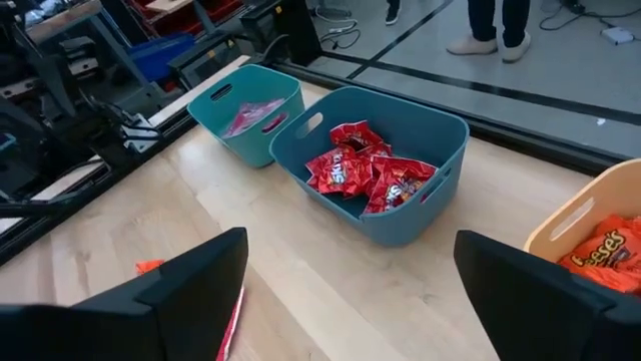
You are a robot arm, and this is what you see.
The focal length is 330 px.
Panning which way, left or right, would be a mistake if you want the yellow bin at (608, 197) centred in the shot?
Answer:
left
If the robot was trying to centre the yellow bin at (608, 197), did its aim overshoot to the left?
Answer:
yes
